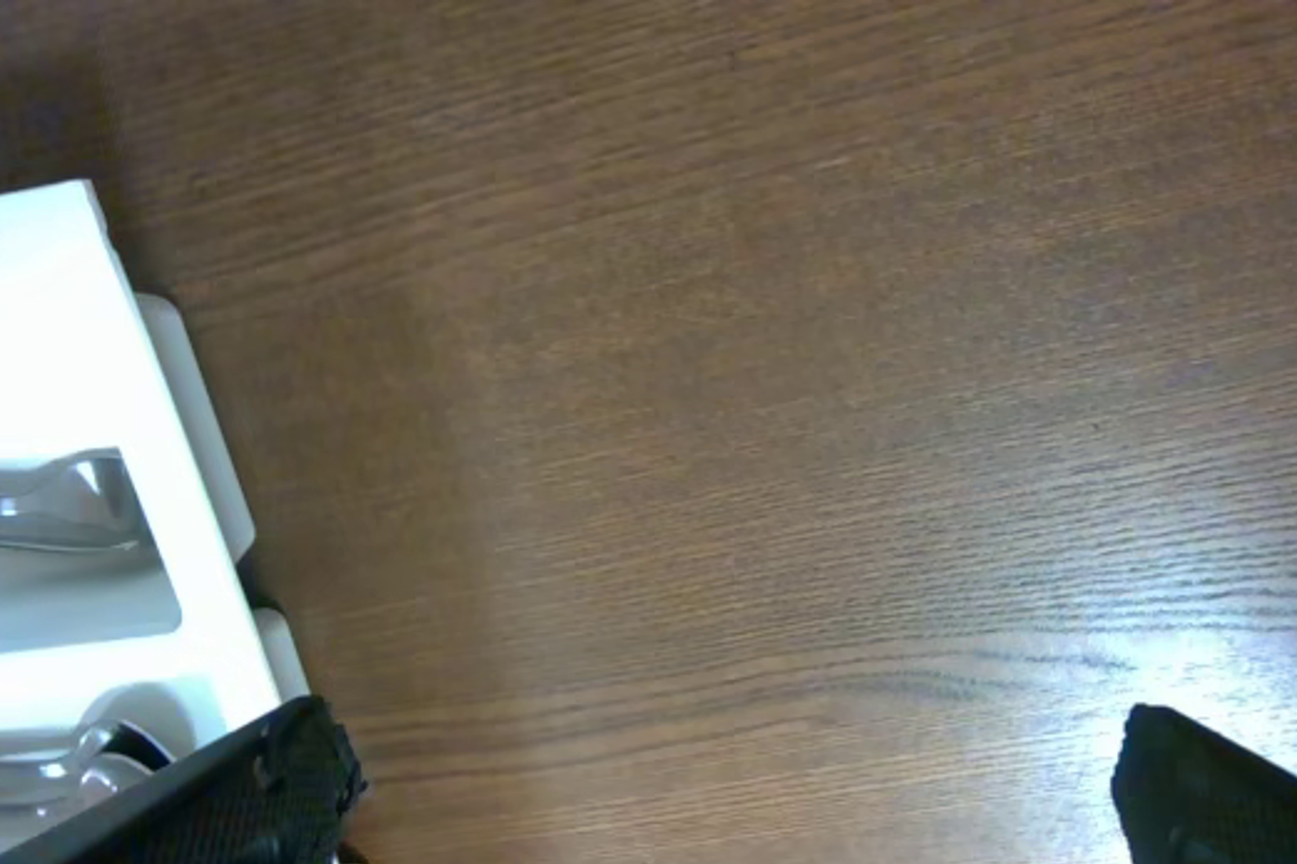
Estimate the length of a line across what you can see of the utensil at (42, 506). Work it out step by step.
Physical span ≈ 2.7 cm
Endpoints: (42, 466), (42, 549)
Apparent span = 549 − 466 = 83 px
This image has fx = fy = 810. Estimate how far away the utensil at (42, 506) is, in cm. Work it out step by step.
Distance = focal length × physical span ÷ apparent span = 810 × 2.7 ÷ 83 = 26.3 cm
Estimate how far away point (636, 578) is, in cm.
25.7
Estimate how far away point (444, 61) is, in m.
0.219
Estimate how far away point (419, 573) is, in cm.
26.2
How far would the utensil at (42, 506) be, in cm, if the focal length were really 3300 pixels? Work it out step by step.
Distance = focal length × physical span ÷ apparent span = 3300 × 2.7 ÷ 83 = 107.3 cm
